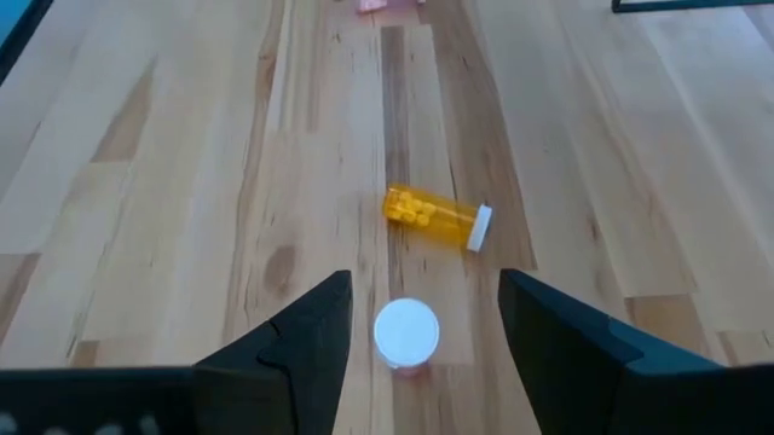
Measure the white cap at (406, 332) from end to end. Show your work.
Actual size ≈ 2.7 cm
Edges: (406, 299), (406, 367)
Apparent size = 367 - 299 = 68 px
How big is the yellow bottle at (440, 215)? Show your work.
Actual size ≈ 6.2 cm
Edges: (385, 197), (485, 230)
Apparent size = √((485 - 385)² + (230 - 197)²) = 105 px
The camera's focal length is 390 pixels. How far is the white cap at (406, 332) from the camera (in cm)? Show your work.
Depth = focal length · actual size / apparent size = 390 · 2.7 / 68 = 15.5 cm
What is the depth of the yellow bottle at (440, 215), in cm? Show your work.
Depth = focal length · actual size / apparent size = 390 · 6.2 / 105 = 23.0 cm
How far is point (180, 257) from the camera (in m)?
0.242
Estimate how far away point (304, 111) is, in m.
0.296
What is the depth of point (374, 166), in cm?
27.0
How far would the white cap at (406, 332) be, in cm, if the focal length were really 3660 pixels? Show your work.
Depth = focal length · actual size / apparent size = 3660 · 2.7 / 68 = 145.3 cm
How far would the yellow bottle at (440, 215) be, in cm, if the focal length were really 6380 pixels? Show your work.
Depth = focal length · actual size / apparent size = 6380 · 6.2 / 105 = 376.7 cm
